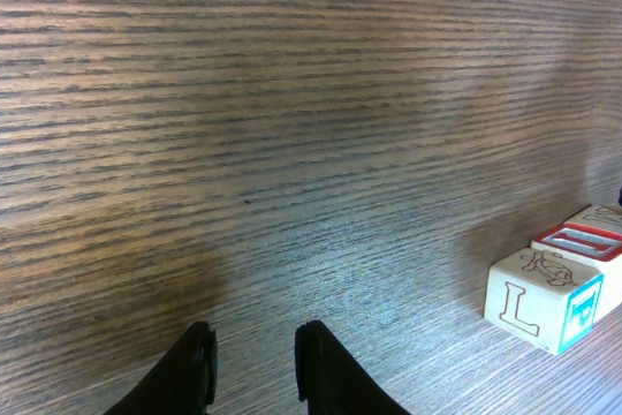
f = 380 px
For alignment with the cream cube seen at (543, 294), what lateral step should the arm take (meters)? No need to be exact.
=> 0.11 meters right
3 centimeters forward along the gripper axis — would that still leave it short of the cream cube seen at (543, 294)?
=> Yep
